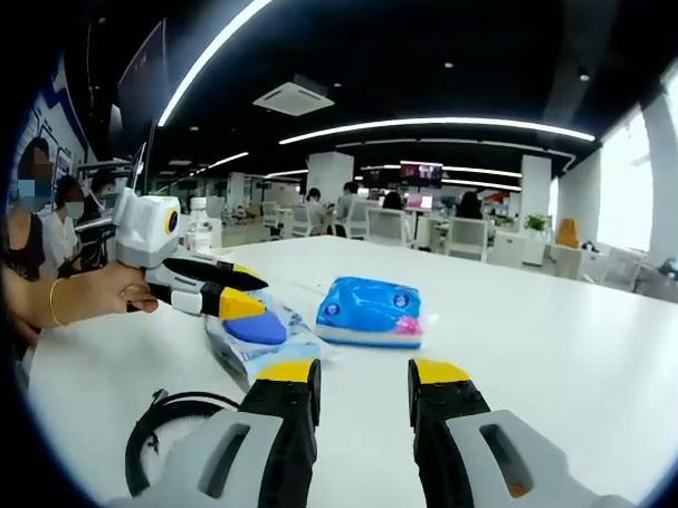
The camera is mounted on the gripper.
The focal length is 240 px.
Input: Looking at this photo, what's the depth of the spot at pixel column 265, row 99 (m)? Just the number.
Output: 3.096
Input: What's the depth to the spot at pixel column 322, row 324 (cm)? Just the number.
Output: 28.0
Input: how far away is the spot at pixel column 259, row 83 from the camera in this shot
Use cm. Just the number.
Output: 274.9
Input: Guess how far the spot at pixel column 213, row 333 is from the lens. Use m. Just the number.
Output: 0.238
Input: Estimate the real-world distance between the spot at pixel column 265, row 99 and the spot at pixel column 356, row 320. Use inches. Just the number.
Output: 157.1
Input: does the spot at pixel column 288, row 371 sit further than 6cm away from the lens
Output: yes
